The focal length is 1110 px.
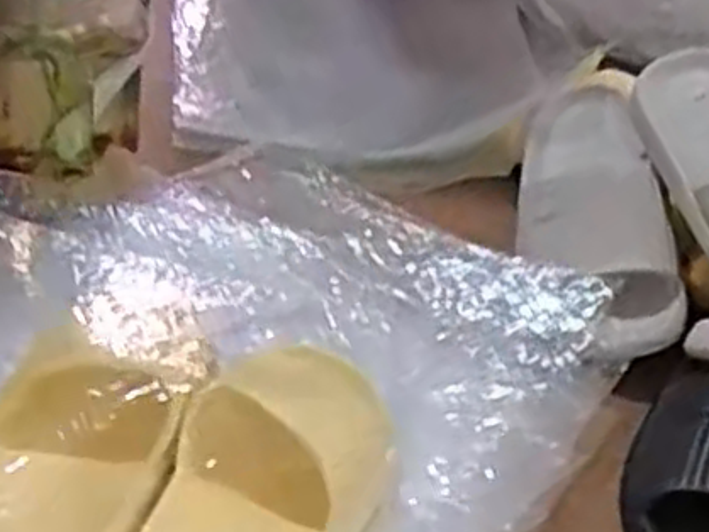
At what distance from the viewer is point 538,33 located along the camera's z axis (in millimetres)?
1230

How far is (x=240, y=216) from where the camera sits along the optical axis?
77.2 centimetres

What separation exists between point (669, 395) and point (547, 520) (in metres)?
0.132

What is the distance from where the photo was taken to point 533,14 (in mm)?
1209

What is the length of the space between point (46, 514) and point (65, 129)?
0.324 m

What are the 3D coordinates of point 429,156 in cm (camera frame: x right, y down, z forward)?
(5.9, -8.6, 88.6)

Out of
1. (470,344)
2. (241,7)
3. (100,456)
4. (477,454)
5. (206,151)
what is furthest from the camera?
(241,7)

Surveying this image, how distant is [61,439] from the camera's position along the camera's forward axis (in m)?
0.545

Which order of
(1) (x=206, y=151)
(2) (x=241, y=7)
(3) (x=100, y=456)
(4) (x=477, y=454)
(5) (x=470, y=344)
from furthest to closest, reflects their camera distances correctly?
1. (2) (x=241, y=7)
2. (1) (x=206, y=151)
3. (5) (x=470, y=344)
4. (4) (x=477, y=454)
5. (3) (x=100, y=456)

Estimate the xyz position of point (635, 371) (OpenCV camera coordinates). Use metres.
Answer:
(0.175, 0.067, 0.709)

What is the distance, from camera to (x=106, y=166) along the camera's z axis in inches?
31.40

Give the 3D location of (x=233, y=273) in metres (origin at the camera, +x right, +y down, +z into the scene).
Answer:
(-0.079, 0.005, 0.720)

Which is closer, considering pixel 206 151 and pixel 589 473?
pixel 589 473

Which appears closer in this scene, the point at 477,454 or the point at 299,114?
the point at 477,454

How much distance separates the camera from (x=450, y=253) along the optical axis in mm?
778

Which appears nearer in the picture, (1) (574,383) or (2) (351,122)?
(1) (574,383)

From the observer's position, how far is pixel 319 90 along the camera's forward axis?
928 millimetres

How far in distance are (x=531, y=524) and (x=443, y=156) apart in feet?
1.188

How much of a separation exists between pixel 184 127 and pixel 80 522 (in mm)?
428

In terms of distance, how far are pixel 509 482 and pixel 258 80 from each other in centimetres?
43.5

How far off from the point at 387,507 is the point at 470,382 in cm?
11.8

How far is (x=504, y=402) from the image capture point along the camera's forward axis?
665 mm

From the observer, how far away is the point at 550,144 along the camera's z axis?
87.7 cm
